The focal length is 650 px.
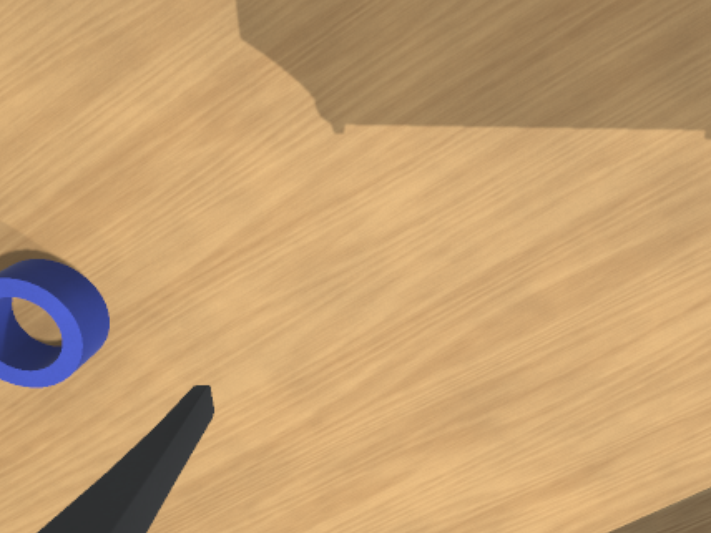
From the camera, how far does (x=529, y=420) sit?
276mm

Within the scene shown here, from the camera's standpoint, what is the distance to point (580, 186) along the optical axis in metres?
0.23

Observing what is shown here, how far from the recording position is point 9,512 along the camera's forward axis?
1.139 feet

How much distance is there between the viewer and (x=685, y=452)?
0.878 feet

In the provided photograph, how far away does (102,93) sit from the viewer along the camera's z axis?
0.840 feet

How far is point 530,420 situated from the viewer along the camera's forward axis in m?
0.28

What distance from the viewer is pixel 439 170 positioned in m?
0.24

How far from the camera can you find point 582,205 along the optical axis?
23.5 cm

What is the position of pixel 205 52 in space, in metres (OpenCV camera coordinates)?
(-0.051, -0.076, 0.242)

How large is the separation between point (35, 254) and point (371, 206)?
13.7 centimetres

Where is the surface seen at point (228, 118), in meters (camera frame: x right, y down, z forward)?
(-0.044, -0.055, 0.250)

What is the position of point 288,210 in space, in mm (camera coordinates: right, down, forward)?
(-24, -22, 260)

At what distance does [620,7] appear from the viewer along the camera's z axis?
0.677 ft
